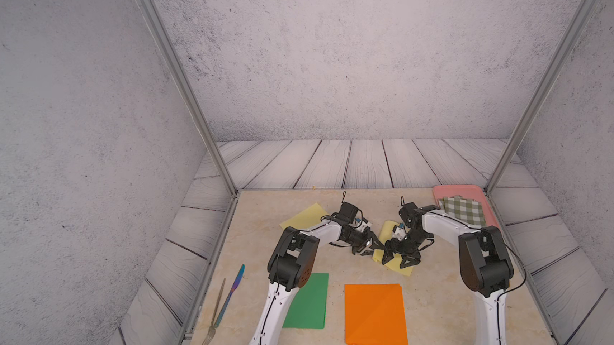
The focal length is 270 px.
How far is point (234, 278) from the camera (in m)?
0.960
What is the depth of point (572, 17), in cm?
77.0
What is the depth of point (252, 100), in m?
0.960
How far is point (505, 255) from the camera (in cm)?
58.8
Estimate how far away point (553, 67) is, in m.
0.851
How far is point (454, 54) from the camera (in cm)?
84.9
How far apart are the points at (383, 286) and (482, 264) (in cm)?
42.6
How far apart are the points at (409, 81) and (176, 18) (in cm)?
71.5
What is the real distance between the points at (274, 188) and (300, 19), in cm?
69.7
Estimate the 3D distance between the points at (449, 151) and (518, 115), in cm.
26.4
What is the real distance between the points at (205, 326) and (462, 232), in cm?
80.8
